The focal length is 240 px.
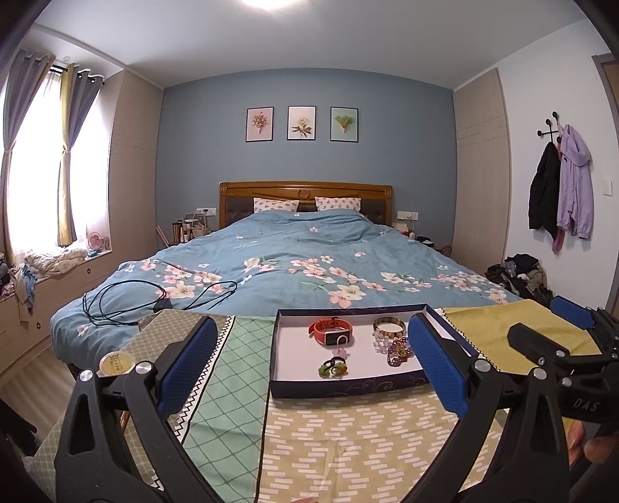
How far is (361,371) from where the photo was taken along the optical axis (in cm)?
29.8

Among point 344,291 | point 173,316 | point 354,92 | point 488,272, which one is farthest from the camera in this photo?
point 354,92

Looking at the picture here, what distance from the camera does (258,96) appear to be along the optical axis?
219.4cm

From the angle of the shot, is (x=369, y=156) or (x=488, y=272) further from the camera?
(x=369, y=156)

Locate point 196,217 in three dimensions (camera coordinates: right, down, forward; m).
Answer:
(-1.308, -0.363, 2.463)

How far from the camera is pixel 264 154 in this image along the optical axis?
7.679 feet

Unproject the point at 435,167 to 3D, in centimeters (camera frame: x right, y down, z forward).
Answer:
(140.8, -92.9, 234.2)

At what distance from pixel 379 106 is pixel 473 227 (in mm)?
1651

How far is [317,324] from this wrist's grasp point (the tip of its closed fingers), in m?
0.279

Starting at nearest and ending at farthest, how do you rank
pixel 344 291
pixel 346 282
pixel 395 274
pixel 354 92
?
1. pixel 344 291
2. pixel 346 282
3. pixel 395 274
4. pixel 354 92

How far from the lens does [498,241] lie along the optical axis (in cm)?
169.3

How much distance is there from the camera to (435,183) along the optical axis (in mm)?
2384

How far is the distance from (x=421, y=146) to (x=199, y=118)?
2.563 m

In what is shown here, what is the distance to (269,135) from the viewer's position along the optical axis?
229.3cm

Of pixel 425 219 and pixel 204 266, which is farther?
pixel 425 219

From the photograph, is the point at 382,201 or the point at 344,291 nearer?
the point at 344,291

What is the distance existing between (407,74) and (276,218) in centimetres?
221.6

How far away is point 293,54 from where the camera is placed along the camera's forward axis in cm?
181.9

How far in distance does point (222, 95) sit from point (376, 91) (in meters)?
1.748

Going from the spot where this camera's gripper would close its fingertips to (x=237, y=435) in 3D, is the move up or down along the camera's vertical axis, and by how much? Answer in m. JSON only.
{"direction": "down", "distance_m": 0.157}

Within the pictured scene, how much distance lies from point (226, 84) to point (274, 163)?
1.185 meters

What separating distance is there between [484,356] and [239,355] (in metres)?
0.400

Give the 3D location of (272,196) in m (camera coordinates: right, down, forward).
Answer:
(-0.402, -0.531, 2.333)

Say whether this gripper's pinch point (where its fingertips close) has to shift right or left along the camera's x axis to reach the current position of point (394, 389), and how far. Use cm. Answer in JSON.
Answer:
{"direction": "right", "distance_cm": 10.6}

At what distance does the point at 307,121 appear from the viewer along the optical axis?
2261mm

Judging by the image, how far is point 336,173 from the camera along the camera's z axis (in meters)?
2.381

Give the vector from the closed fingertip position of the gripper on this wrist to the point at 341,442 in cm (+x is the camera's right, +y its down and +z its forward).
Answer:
(3.0, 16.3, 5.3)
